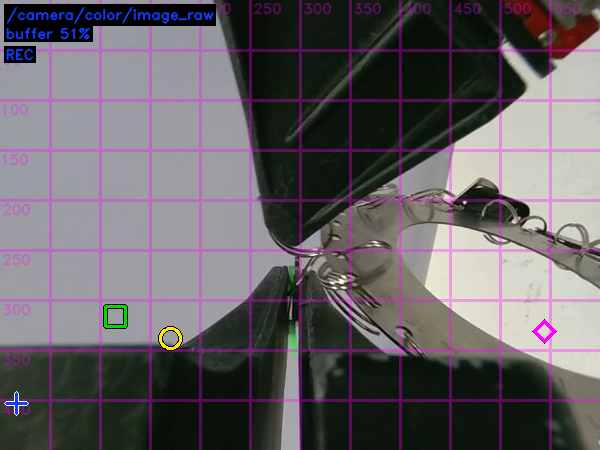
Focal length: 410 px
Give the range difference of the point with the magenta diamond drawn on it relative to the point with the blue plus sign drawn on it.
The point with the magenta diamond drawn on it sits 0.347 m further back.
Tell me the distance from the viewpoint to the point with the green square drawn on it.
Around 0.546 m.
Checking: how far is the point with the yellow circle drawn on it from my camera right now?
It's about 0.568 m away.
